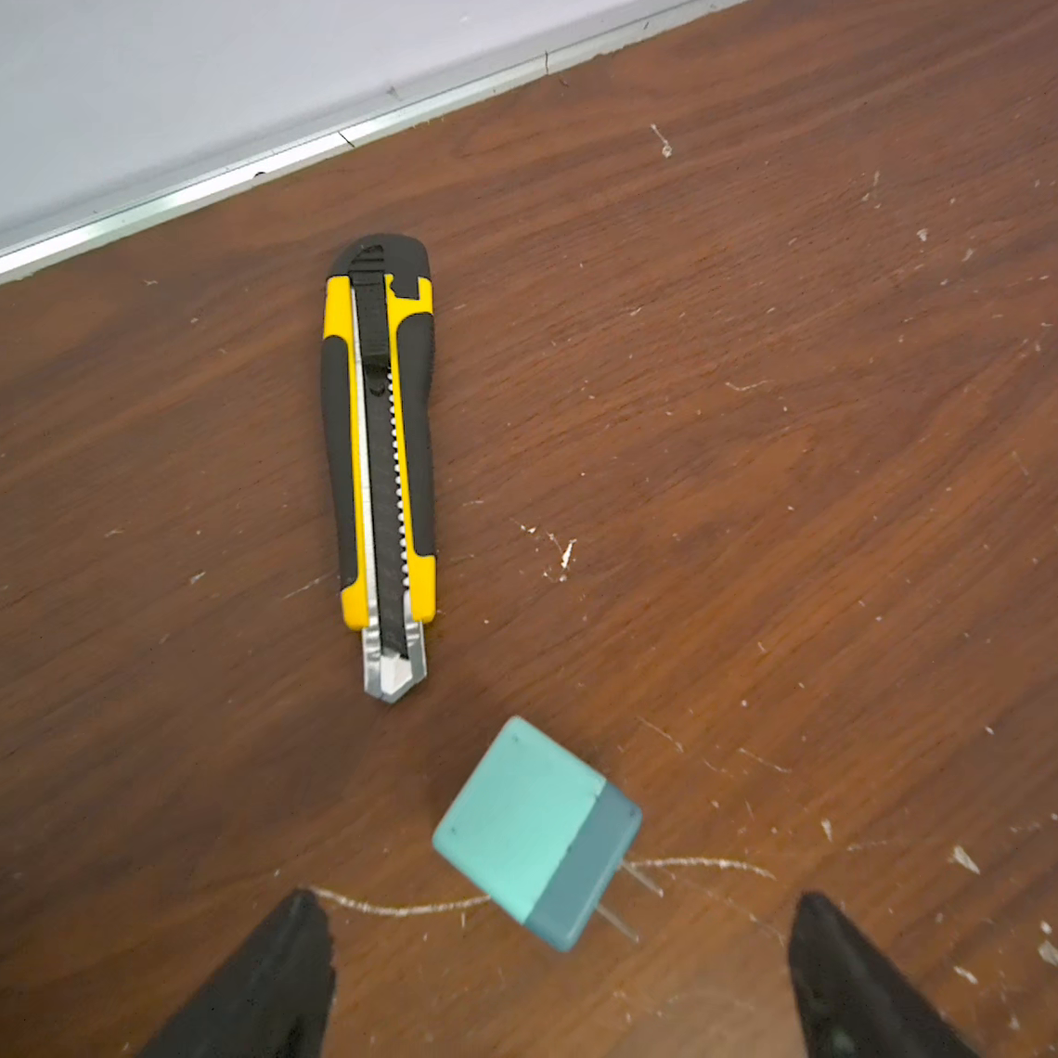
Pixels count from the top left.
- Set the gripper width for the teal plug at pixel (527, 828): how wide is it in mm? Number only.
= 45
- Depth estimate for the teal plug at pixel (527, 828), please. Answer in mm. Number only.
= 168
